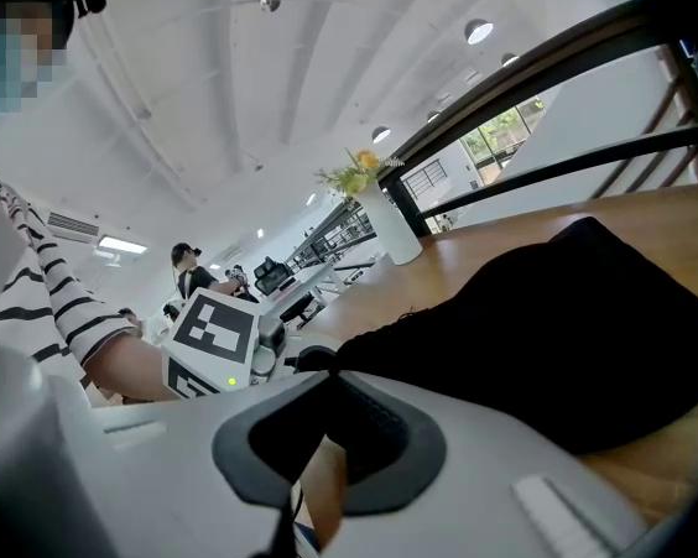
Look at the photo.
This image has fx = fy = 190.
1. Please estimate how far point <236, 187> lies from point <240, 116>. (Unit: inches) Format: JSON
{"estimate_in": 60.6}
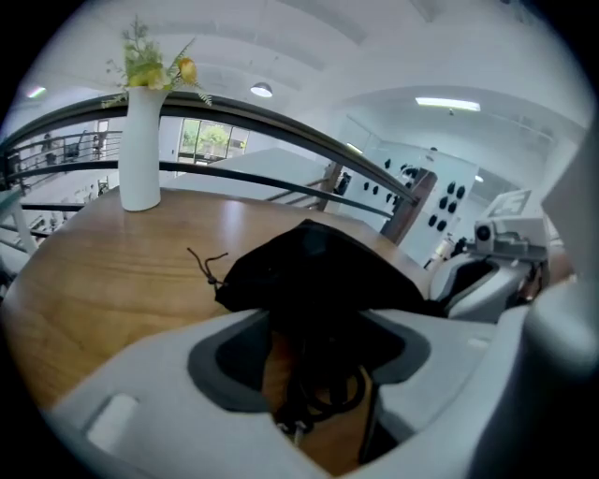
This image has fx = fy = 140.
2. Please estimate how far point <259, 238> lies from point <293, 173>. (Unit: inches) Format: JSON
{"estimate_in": 76.2}
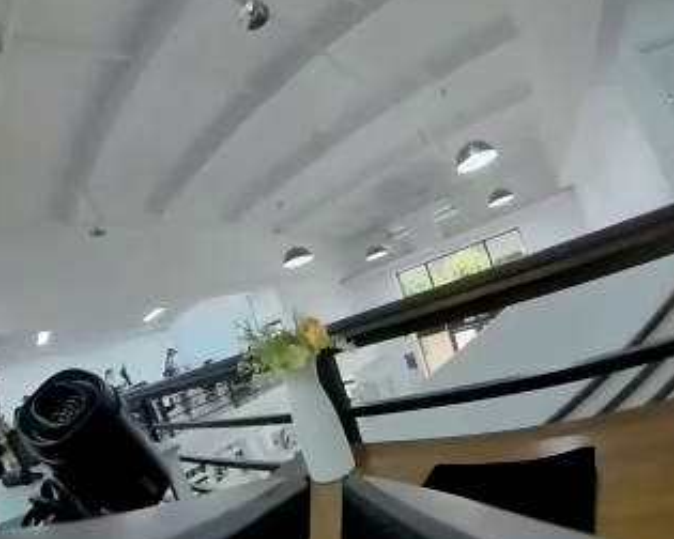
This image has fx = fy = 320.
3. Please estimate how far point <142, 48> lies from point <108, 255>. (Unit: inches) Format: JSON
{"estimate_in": 104.3}
